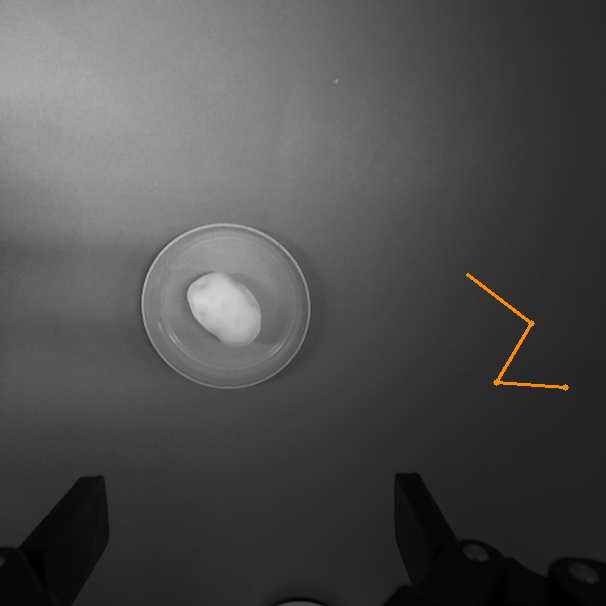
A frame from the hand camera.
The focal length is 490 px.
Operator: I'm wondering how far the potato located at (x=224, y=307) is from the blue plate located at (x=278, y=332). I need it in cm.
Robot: 8 cm
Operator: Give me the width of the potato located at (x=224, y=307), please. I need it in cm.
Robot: 6 cm
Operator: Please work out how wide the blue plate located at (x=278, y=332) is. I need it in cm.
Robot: 20 cm
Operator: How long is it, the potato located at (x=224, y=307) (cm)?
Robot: 9 cm
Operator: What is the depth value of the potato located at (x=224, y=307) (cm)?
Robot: 53 cm
